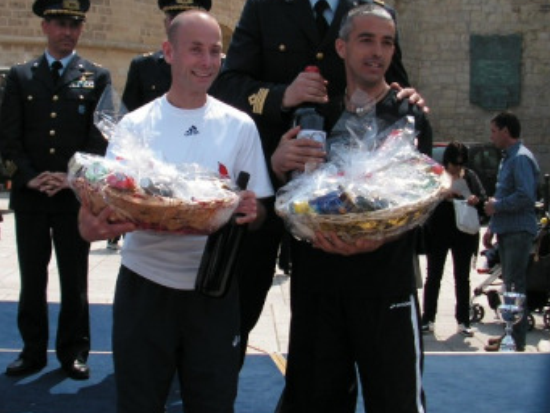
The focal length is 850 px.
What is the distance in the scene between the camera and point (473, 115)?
86.9ft

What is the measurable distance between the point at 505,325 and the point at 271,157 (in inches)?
179

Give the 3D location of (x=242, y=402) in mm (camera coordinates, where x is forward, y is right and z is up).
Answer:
(4850, -185, -1118)

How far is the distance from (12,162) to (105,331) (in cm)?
163

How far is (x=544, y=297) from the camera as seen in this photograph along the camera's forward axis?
8703 millimetres

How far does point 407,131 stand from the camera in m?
3.34

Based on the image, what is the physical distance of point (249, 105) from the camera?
3894 mm

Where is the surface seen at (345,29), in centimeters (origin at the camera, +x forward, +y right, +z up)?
(357, 30, 75)

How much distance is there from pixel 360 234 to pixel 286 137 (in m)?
0.60

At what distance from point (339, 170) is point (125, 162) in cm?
81

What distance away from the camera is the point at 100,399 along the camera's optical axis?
4.84 m

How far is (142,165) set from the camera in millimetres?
3020

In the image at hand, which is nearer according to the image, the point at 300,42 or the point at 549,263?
the point at 300,42

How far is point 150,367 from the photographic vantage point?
3197 millimetres

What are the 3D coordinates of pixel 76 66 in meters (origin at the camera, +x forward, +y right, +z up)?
(5.63, -1.34, 0.94)

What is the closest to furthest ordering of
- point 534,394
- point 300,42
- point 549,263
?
point 300,42 → point 534,394 → point 549,263

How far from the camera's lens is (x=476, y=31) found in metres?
26.1

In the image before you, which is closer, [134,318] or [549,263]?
[134,318]

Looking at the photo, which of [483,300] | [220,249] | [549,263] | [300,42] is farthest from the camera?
[483,300]

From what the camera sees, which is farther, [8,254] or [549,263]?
[8,254]

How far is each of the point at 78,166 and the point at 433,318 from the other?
5737 millimetres

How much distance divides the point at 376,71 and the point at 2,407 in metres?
2.77

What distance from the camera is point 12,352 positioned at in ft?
18.8
